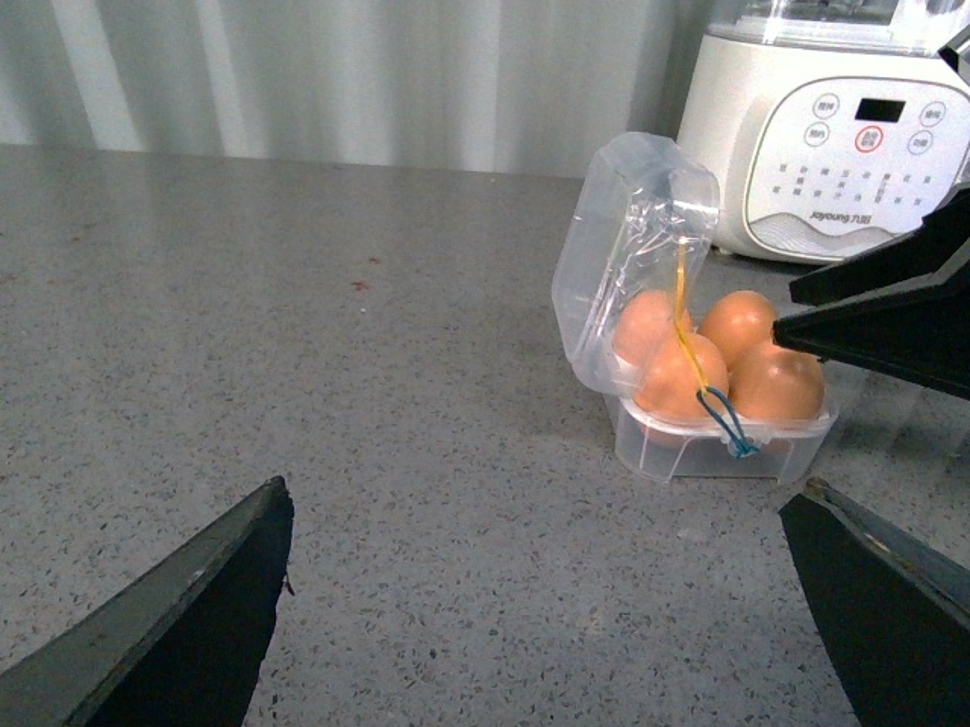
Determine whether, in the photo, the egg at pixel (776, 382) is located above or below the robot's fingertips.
Above.
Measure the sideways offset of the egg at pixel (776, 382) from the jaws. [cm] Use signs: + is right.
11.8
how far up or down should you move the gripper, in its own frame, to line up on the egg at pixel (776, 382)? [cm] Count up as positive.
-6.4
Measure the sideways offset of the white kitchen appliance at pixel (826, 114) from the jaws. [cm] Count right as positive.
23.4
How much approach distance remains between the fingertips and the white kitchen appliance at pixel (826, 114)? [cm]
38.1
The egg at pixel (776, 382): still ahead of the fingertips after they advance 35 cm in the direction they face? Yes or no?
No.
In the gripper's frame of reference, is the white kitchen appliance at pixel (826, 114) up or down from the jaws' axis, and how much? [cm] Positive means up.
1.6
